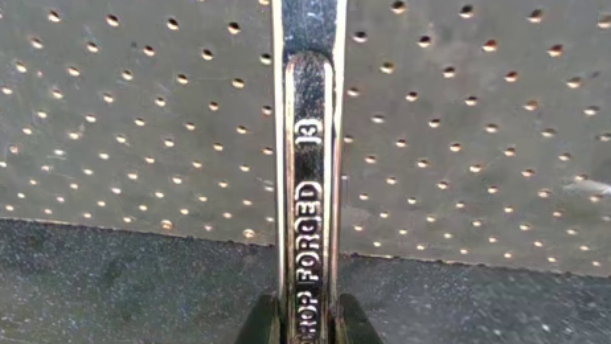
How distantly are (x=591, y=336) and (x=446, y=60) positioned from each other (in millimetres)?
188

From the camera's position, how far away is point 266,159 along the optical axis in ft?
0.746

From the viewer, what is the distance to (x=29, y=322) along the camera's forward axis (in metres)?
0.242

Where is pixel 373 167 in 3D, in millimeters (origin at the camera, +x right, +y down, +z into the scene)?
(36, -2, 225)

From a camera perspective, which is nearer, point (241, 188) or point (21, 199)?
point (241, 188)

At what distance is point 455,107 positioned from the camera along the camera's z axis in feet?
0.644

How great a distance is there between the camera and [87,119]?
0.718 feet

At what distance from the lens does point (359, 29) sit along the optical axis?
176 millimetres

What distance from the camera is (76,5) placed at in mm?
177

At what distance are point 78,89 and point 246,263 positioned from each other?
0.454 feet

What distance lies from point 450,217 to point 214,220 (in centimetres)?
14.0

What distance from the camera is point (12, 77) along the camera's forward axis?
0.204m

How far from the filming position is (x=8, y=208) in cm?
27.5

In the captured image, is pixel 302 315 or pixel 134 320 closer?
pixel 302 315

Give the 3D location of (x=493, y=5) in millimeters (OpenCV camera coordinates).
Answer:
(72, -64, 164)

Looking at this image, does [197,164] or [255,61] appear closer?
[255,61]
